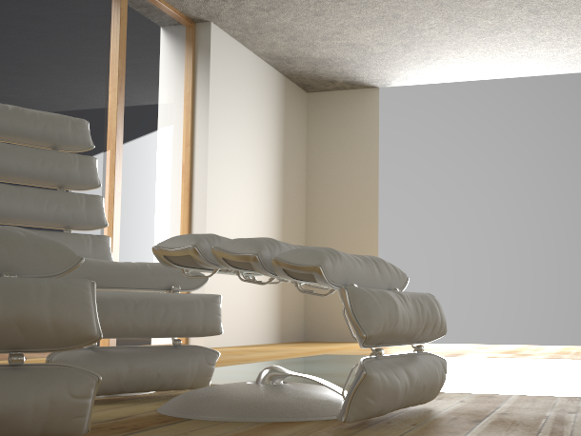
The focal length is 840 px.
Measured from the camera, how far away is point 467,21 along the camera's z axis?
20.6 feet

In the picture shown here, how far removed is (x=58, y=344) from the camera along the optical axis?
153 cm

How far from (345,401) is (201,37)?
16.7ft

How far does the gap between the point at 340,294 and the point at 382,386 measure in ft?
0.70

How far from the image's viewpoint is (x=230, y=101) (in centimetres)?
676

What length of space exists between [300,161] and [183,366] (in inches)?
229

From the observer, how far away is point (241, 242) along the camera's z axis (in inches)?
76.1

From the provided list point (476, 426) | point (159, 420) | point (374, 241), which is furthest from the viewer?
point (374, 241)

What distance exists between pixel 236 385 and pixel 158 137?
160 inches

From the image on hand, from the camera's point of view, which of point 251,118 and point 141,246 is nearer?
point 141,246

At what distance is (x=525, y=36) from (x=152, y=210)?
319cm

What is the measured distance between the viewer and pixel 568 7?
5927 millimetres

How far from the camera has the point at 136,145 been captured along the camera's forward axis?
5.72 metres

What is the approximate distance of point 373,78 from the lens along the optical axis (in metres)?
7.85

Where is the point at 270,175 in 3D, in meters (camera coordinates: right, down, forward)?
(-0.17, -0.37, 7.48)

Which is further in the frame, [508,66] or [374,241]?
[374,241]

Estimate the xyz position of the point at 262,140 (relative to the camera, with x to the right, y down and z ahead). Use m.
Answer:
(-0.24, -0.67, 7.32)

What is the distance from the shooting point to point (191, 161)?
639 cm

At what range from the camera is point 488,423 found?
6.10 feet

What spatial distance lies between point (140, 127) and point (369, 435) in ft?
14.4

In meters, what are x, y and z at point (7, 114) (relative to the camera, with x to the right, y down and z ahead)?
(-0.97, -0.35, 2.99)

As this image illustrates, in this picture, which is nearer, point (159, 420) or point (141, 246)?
point (159, 420)

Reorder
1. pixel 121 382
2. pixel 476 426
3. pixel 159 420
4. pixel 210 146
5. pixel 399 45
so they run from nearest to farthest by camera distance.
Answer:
pixel 476 426
pixel 159 420
pixel 121 382
pixel 210 146
pixel 399 45
